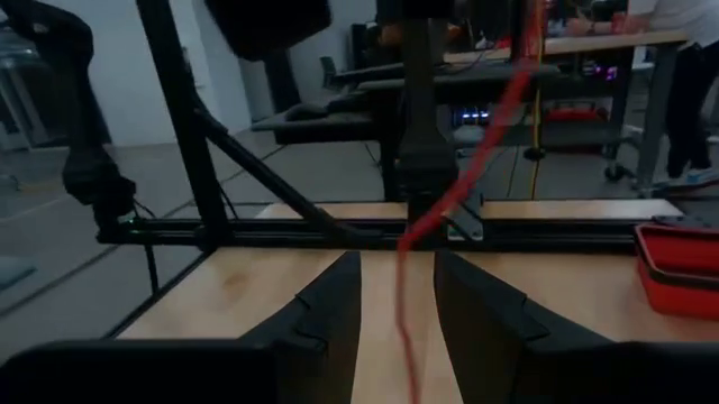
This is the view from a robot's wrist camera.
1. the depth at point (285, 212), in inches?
About 27.9 in from the camera.
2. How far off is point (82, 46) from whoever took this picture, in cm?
That's 61.5 cm.
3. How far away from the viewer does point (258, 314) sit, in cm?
Around 44.8 cm.
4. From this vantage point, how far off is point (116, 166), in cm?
Depth: 67.3 cm.
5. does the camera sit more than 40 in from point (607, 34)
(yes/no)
yes
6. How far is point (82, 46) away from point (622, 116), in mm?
Roughly 2966 mm.
